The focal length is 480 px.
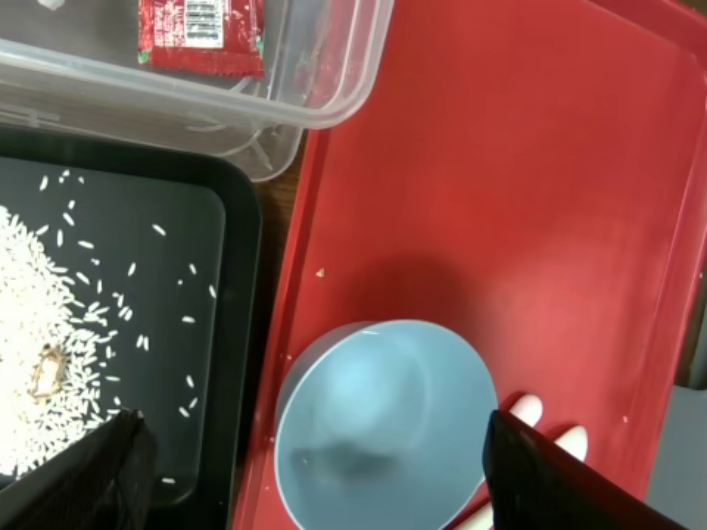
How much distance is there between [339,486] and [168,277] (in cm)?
15.0

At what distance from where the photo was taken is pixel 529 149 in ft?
0.981

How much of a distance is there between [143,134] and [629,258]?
319 millimetres

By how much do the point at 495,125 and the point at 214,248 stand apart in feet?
0.584

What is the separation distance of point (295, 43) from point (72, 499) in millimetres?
219

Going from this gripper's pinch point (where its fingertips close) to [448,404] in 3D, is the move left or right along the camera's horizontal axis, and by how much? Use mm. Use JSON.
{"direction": "right", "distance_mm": 62}

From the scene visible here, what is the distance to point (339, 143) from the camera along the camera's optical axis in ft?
0.825

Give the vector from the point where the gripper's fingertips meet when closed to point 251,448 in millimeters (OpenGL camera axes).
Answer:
(-46, -61, -148)

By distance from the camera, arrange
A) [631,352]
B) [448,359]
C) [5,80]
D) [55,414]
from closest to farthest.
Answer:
1. [5,80]
2. [55,414]
3. [448,359]
4. [631,352]

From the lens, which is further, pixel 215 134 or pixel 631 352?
pixel 631 352

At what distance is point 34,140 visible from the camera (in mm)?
172

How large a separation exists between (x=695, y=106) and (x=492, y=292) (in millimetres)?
207

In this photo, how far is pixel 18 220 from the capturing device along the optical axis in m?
0.198

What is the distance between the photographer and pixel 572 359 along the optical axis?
332 millimetres

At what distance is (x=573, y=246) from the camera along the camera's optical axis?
32.1 centimetres

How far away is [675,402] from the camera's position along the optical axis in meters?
0.366

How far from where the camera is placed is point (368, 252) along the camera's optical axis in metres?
0.265

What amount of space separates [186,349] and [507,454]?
0.602ft

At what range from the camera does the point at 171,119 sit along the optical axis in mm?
219

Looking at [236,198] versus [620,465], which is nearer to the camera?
[236,198]

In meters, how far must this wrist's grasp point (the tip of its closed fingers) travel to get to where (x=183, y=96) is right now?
0.094

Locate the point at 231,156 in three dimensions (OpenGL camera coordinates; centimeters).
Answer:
(-6.0, 5.3, -23.0)

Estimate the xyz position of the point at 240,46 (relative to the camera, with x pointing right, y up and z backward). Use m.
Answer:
(-0.052, 0.101, -0.217)

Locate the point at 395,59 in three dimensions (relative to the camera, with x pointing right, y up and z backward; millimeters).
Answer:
(22, 111, -259)

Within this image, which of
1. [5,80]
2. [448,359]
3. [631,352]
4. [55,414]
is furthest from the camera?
[631,352]

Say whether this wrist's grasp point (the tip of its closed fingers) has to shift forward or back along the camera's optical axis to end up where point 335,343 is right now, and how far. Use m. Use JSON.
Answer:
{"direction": "forward", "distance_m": 0.144}

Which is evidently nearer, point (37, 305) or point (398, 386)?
point (37, 305)
